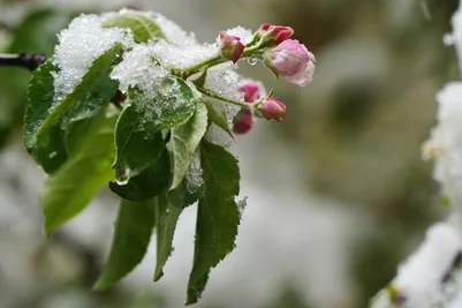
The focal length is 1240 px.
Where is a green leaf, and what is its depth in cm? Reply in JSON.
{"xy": [80, 170], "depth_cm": 41.8}
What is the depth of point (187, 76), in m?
0.351
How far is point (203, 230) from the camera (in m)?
0.350
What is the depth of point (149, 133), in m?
0.336
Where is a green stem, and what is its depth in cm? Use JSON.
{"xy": [224, 98], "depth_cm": 35.1}
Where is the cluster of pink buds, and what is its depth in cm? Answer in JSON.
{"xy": [275, 61], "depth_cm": 34.7}
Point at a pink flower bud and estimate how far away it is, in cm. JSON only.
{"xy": [292, 62], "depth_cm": 34.8}
